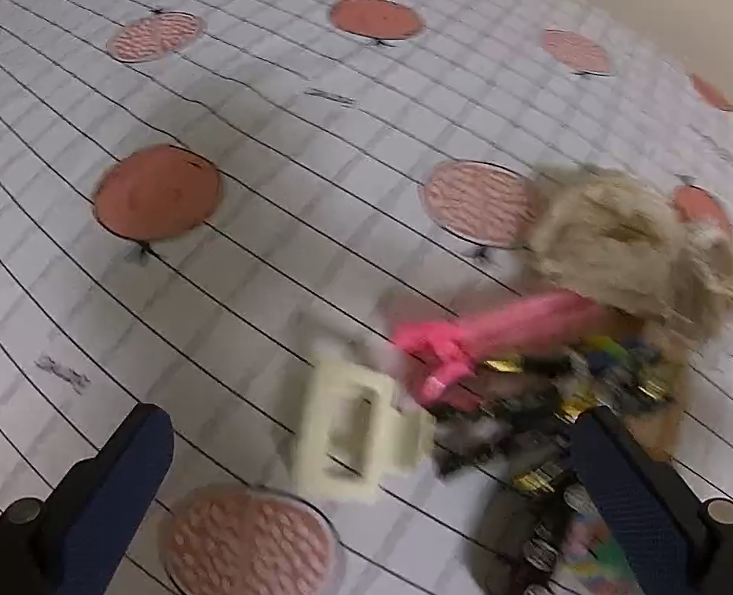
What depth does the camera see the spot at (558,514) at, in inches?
6.5 inches.
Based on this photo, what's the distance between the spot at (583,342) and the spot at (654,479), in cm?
roughly 12.0 centimetres
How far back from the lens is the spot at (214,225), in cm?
It's roughly 22.9 centimetres from the lens.
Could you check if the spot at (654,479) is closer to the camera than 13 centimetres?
Yes.
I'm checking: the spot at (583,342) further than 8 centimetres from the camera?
Yes.
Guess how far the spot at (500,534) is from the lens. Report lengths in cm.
Close to 18.8 centimetres.
